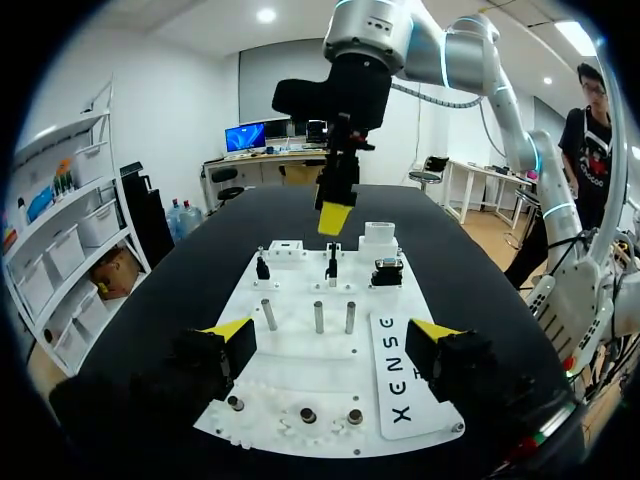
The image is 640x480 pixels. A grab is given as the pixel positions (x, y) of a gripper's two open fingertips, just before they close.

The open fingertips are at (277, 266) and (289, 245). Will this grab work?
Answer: Yes

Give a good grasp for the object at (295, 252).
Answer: [[263, 254], [312, 257]]

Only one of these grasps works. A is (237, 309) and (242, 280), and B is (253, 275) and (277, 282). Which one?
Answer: B

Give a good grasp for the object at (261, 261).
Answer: [[256, 286], [272, 271]]

